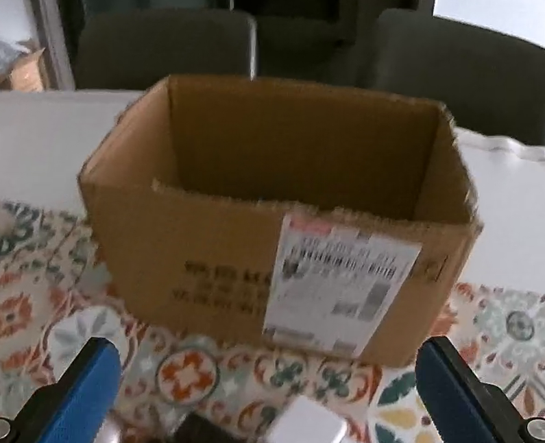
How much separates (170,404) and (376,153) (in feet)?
0.856

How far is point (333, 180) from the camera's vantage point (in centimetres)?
37.5

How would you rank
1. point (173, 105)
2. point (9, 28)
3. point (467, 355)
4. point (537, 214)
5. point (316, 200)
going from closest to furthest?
point (467, 355) < point (173, 105) < point (316, 200) < point (537, 214) < point (9, 28)

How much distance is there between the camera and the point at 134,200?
23.4 centimetres

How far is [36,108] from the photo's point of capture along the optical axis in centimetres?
65.8

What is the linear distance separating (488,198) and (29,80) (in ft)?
6.120

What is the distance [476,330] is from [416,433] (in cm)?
11.4

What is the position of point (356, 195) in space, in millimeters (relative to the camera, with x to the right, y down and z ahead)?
(76, -24, 382)

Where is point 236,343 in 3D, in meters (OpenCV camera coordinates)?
(-0.028, 0.097, 0.327)

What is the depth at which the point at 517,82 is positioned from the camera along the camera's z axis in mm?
665

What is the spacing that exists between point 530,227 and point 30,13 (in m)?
1.952

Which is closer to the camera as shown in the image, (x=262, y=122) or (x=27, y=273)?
(x=262, y=122)

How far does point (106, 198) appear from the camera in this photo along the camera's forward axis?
0.239 meters

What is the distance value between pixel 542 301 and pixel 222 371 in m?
0.314

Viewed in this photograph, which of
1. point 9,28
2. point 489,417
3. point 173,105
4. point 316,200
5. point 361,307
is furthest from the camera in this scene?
point 9,28

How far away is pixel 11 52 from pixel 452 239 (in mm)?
1911

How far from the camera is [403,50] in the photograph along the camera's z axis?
28.16 inches

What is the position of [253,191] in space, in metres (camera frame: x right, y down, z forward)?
(-0.018, -0.028, 0.405)

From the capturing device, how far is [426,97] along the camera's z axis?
732 mm

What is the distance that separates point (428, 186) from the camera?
330 mm

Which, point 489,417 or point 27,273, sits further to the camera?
point 27,273

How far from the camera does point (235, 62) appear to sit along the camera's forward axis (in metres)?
0.662

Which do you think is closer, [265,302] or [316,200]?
[265,302]
